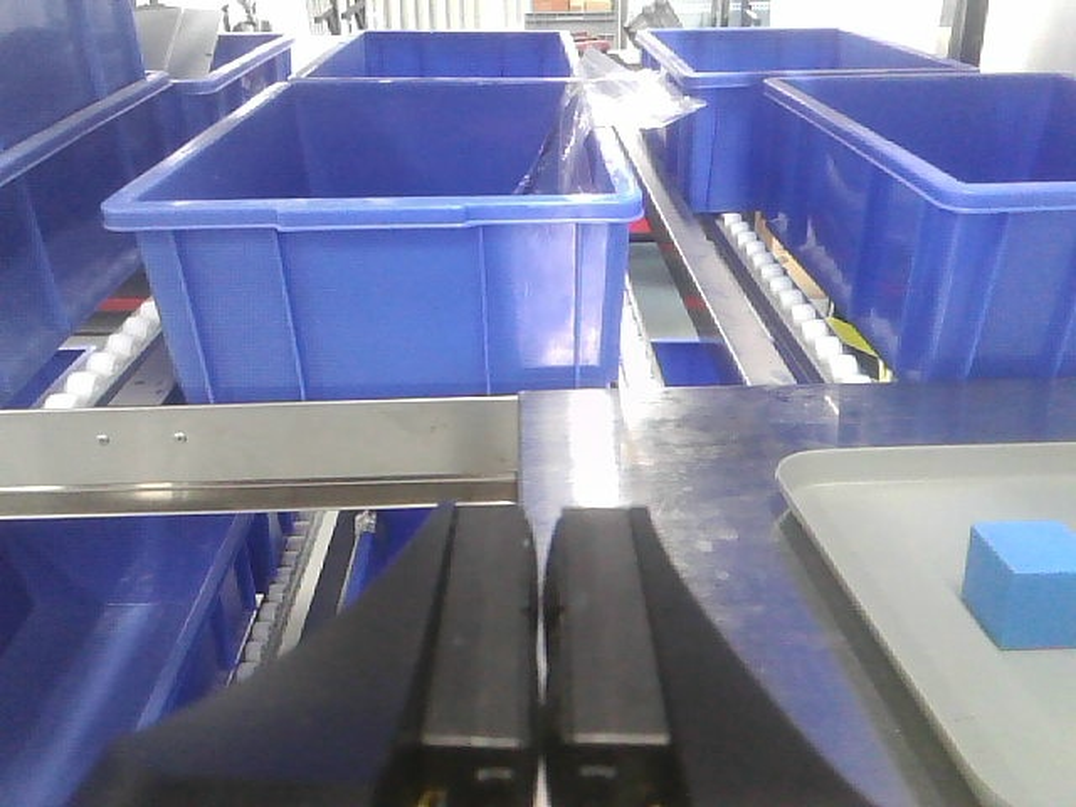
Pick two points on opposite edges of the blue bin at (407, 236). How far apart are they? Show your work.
Real size ≈ 32.0 cm
Opposite edges: (141, 243), (626, 232)
Apparent size = √((626 - 141)² + (243 - 232)²) = 485 px
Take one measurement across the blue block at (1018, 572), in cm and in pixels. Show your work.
Real size ≈ 4.8 cm
Opposite edges: (1018, 522), (1018, 648)
Apparent size = 648 - 522 = 126 px
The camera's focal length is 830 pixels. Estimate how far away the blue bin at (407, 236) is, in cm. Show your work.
Distance = focal length · real size / apparent size = 830 · 32.0 / 485 = 54.8 cm
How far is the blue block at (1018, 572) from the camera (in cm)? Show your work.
Distance = focal length · real size / apparent size = 830 · 4.8 / 126 = 31.6 cm
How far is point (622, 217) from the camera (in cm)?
54.2
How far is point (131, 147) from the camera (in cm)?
84.7
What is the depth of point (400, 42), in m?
1.35
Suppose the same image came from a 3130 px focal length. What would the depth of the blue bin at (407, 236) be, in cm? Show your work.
Distance = focal length · real size / apparent size = 3130 · 32.0 / 485 = 206.5 cm
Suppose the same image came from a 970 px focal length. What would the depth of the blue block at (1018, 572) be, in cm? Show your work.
Distance = focal length · real size / apparent size = 970 · 4.8 / 126 = 37.0 cm
